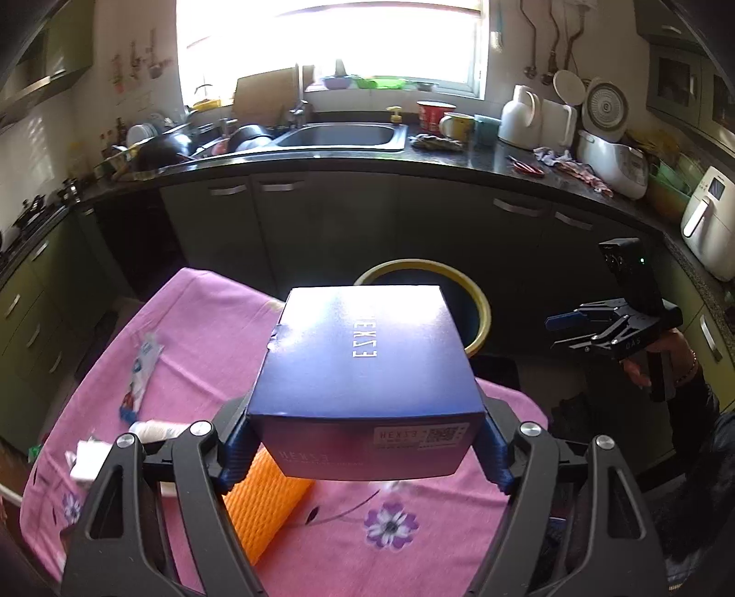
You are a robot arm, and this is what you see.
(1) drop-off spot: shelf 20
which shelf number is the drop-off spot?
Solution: shelf 20
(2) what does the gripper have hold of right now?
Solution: it's holding a dark blue box between its two fingers.
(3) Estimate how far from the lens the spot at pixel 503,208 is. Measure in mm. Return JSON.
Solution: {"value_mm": 607}
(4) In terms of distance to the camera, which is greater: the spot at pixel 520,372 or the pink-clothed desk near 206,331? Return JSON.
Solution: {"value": "spot at pixel 520,372"}
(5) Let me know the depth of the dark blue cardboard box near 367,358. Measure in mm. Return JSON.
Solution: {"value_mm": 97}
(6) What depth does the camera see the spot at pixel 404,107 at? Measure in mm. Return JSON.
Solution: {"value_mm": 923}
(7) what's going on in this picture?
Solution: a gripper is holding a dark blue box above a table with a pink cloth in a kitchen, with a sink and counter under a bright window behind it.
